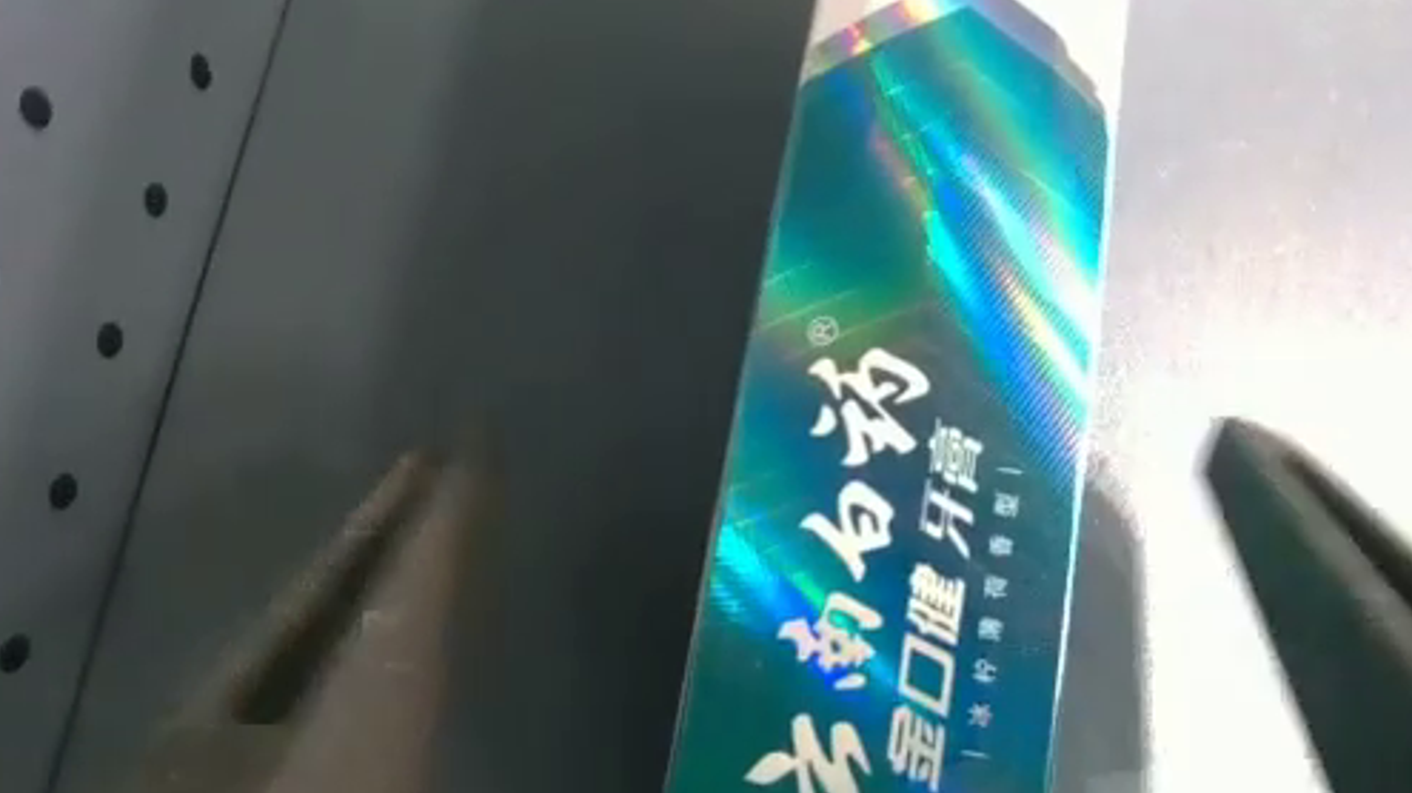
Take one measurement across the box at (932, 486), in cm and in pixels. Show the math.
Real size ≈ 3.7 cm
Opposite edges: (729, 464), (1080, 503)
Size in pixels = √((1080 - 729)² + (503 - 464)²) = 353 px
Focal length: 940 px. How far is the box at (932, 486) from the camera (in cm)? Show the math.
Distance from the camera = focal length × real size / size in pixels = 940 × 3.7 / 353 = 9.9 cm
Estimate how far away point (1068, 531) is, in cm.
9.7
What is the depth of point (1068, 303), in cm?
10.2
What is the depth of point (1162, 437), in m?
0.14
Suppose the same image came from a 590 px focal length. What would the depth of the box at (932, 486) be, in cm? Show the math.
Distance from the camera = focal length × real size / size in pixels = 590 × 3.7 / 353 = 6.2 cm
